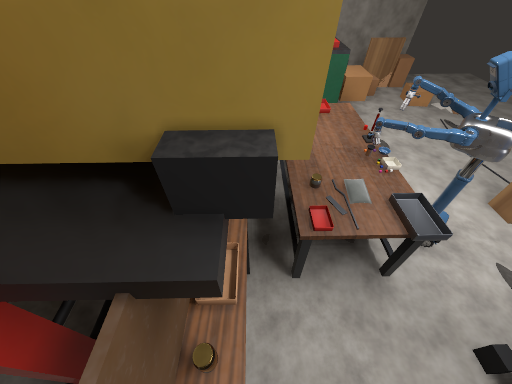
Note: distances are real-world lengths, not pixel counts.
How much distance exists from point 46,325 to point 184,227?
3.060 feet

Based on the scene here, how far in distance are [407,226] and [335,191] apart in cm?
59.9

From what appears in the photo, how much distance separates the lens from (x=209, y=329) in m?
1.153

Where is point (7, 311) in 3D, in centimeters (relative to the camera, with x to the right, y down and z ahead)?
(-96.5, 46.4, 85.8)

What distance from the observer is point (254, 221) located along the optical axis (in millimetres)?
2815

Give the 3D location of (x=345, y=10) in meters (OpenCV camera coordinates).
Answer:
(2.192, -4.445, 5.409)

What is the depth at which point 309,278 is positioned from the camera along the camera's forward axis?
2.300 meters

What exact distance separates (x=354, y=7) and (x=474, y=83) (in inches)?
156.34

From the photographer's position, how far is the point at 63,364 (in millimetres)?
1103

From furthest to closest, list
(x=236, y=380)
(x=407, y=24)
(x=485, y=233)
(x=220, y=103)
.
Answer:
(x=407, y=24)
(x=485, y=233)
(x=236, y=380)
(x=220, y=103)

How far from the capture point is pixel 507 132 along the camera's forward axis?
1.676 meters

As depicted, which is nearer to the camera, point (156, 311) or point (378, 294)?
point (156, 311)

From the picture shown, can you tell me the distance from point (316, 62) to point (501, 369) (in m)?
2.594

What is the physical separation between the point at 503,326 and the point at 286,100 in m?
2.933

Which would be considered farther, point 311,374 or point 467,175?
point 467,175

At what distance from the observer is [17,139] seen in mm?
698

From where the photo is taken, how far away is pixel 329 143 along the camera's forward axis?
2.534 meters

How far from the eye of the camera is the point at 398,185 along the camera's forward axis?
2.046 meters

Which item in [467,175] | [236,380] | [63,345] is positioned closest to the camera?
[236,380]

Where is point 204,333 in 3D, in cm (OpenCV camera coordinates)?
(-26.6, 73.1, 114.1)

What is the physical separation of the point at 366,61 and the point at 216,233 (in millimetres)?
6480

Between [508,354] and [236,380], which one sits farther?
[508,354]

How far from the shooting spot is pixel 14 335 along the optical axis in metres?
0.881
